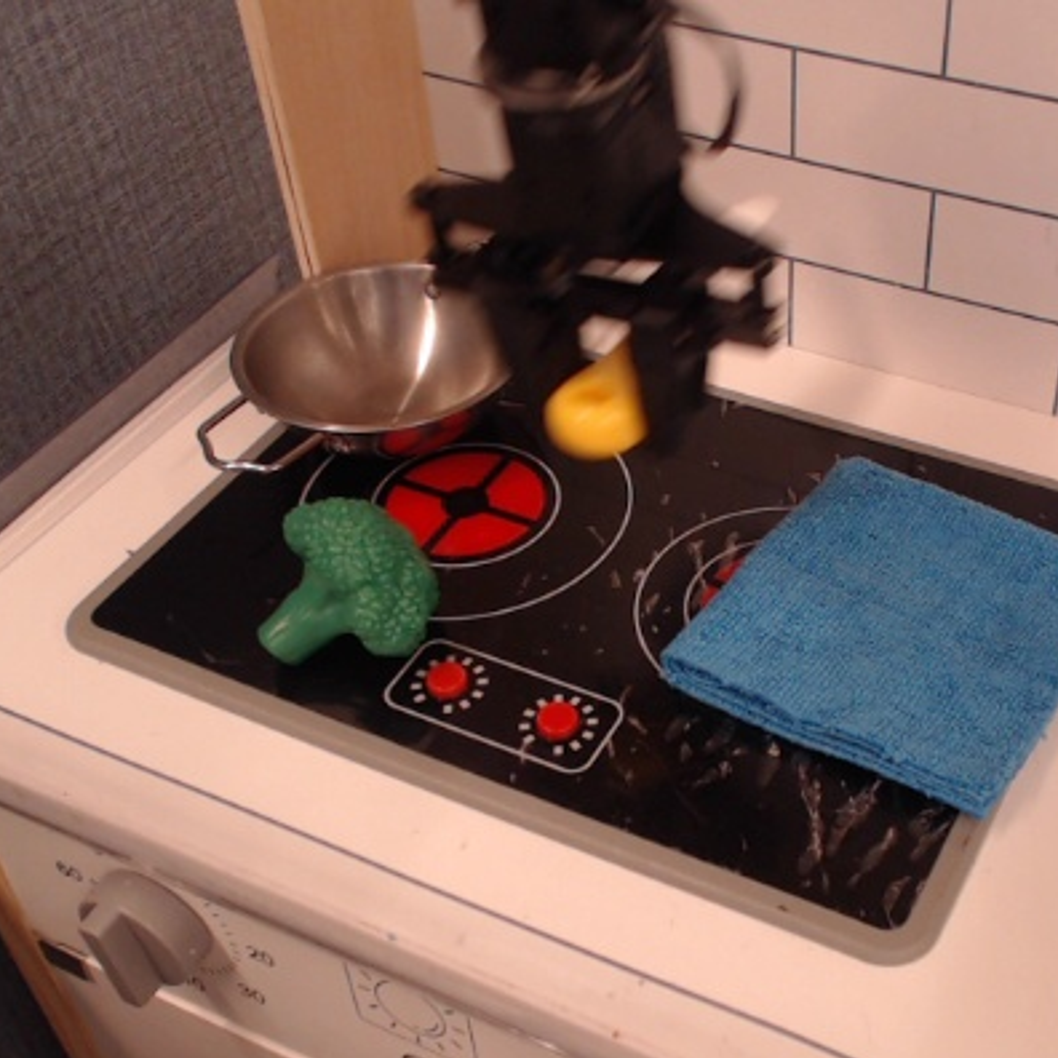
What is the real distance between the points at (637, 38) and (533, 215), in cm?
5.0
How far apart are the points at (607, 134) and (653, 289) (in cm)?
4.5
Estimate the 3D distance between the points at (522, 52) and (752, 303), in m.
0.083
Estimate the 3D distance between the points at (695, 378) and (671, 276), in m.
0.043
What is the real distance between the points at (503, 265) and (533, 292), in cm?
1.0
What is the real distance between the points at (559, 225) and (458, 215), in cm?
3.4
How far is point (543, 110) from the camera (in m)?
0.377
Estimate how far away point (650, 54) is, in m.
0.401
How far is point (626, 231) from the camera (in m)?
0.412
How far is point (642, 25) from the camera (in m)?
0.400
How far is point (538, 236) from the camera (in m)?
0.415
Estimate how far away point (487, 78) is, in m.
0.383
